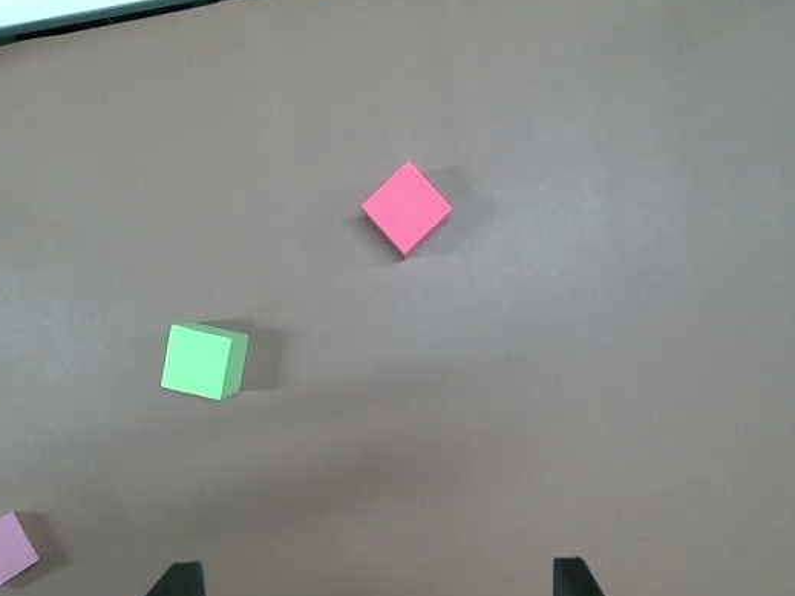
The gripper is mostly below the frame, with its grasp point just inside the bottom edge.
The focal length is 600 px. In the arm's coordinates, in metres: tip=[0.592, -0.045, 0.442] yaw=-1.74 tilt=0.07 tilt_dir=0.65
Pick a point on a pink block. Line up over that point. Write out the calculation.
Pink block: at (408, 207)
Where the gripper would land: (428, 379)
Gap right in the image ≈ -0.014 m
Gap up in the image ≈ 0.164 m
Image right, in the arm's axes = (cos(yaw), sin(yaw)) = (cos(-1.74), sin(-1.74)) = (-0.168, -0.986)
Image up, in the arm's axes = (-sin(yaw), cos(yaw)) = (0.986, -0.168)
Move = gap right * image right + gap up * image up = -0.014 * (-0.168, -0.986) + 0.164 * (0.986, -0.168) = (0.164, -0.014) m
Goal = tip + move = (0.592, -0.045) + (0.164, -0.014) = (0.756, -0.059) m
Length of the move = sqrt(0.164^2 + (-0.014)^2) = 0.165 m
Lined up to begin with (within 0.02 m)? 0.165 >= 0.02, so no
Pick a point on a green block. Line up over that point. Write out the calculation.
Green block: at (207, 356)
Where the gripper would land: (428, 379)
Gap right in the image ≈ -0.203 m
Gap up in the image ≈ 0.032 m
Image right, in the arm's axes = (cos(yaw), sin(yaw)) = (cos(-1.74), sin(-1.74)) = (-0.168, -0.986)
Image up, in the arm's axes = (-sin(yaw), cos(yaw)) = (0.986, -0.168)
Move = gap right * image right + gap up * image up = -0.203 * (-0.168, -0.986) + 0.032 * (0.986, -0.168) = (0.066, 0.195) m
Goal = tip + move = (0.592, -0.045) + (0.066, 0.195) = (0.658, 0.150) m
Length of the move = sqrt(0.066^2 + 0.195^2) = 0.206 m
Lined up to begin with (within 0.02 m)? 0.206 >= 0.02, so no
